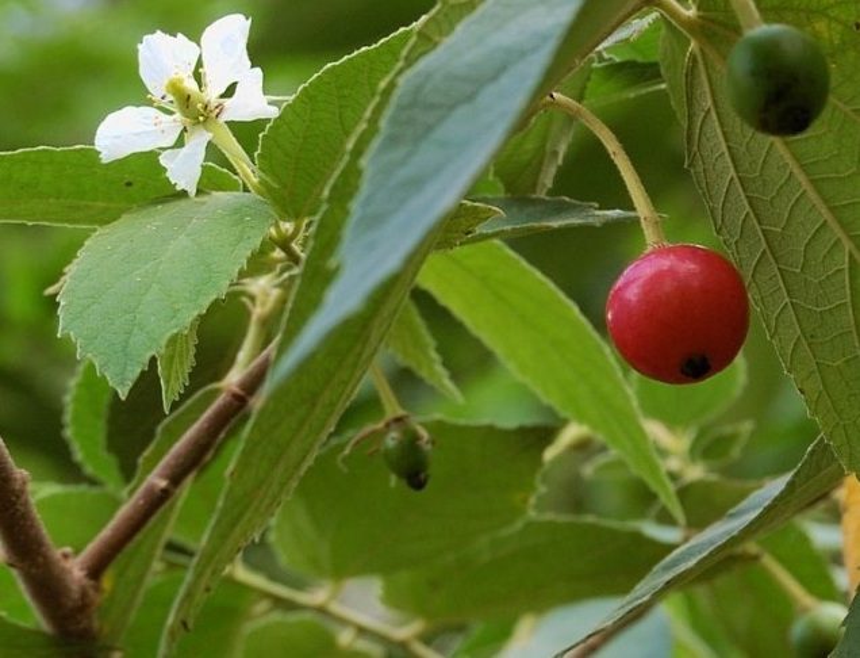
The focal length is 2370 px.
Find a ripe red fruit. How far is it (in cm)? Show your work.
Location: (679, 313)
Endpoints: (609, 329), (747, 299)
Size in the image = sqrt((747 - 609)^2 + (329 - 299)^2) = 141 px
True size: about 1.2 cm
Distance = focal length * true size / size in the image = 2370 * 1.2 / 141 = 20.2 cm
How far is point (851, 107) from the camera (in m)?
0.201
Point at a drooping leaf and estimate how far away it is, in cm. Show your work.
Location: (329, 363)
Endpoints: (166, 650), (453, 0)
Size in the image = sqrt((453 - 166)^2 + (650 - 0)^2) = 711 px
True size: about 5.7 cm
Distance = focal length * true size / size in the image = 2370 * 5.7 / 711 = 19.0 cm
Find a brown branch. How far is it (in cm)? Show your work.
Location: (173, 469)
Endpoints: (84, 572), (273, 349)
Size in the image = sqrt((273 - 84)^2 + (572 - 349)^2) = 292 px
True size: about 3.0 cm
Distance = focal length * true size / size in the image = 2370 * 3.0 / 292 = 24.3 cm
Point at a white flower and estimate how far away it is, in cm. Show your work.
Location: (187, 99)
Endpoints: (108, 161), (249, 19)
Size in the image = sqrt((249 - 108)^2 + (161 - 19)^2) = 200 px
True size: about 2.0 cm
Distance = focal length * true size / size in the image = 2370 * 2.0 / 200 = 23.7 cm
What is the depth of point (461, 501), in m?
0.291
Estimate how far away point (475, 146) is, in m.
0.164
